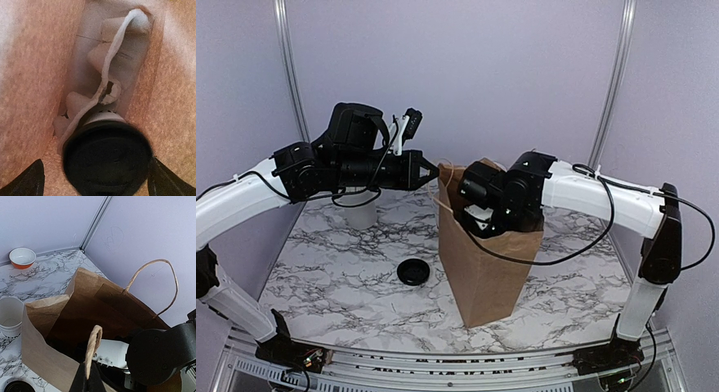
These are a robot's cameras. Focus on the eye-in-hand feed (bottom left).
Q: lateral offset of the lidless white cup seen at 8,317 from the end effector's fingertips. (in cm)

Estimate: 23.1 cm left.

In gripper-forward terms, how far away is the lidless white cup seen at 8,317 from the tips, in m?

Roughly 0.241 m.

